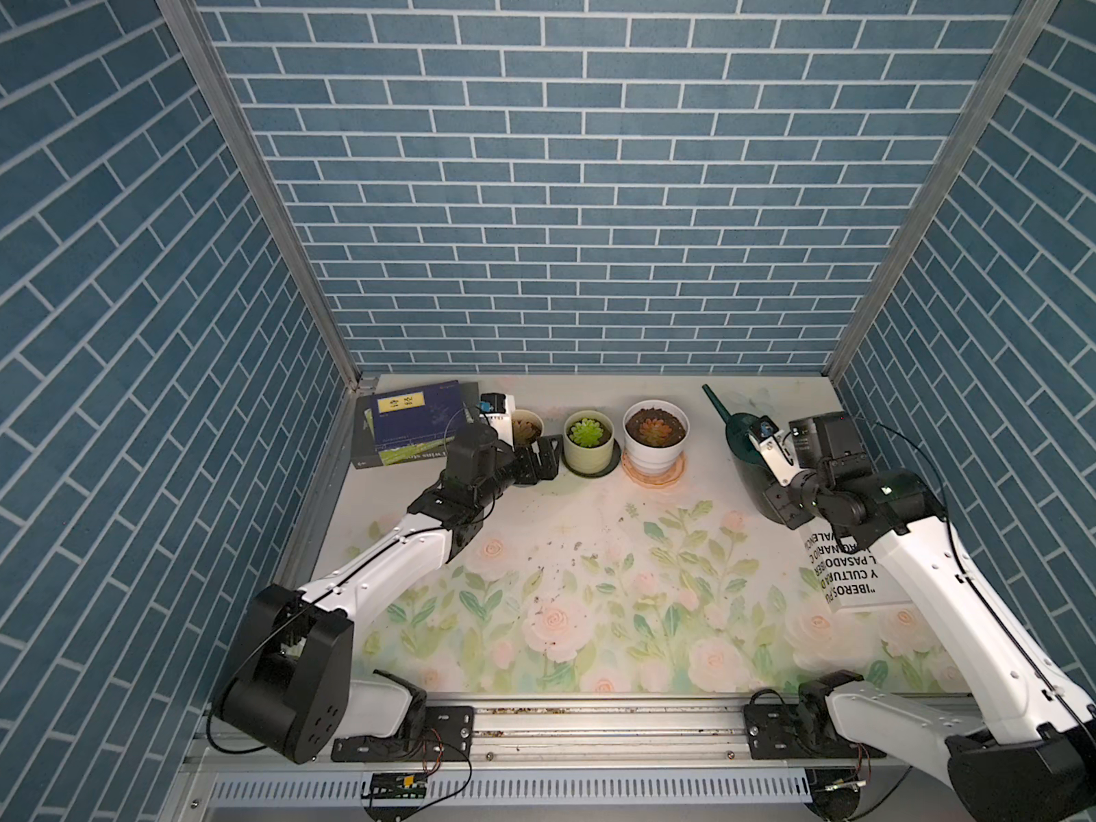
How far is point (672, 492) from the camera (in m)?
1.035
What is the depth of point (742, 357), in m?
1.241
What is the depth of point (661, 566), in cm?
92.9
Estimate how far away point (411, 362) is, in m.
1.244
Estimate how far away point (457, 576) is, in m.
0.913
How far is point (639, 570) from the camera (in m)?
0.924
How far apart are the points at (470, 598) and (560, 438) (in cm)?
33.4
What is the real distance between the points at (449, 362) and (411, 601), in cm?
58.9
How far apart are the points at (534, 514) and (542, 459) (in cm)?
26.6
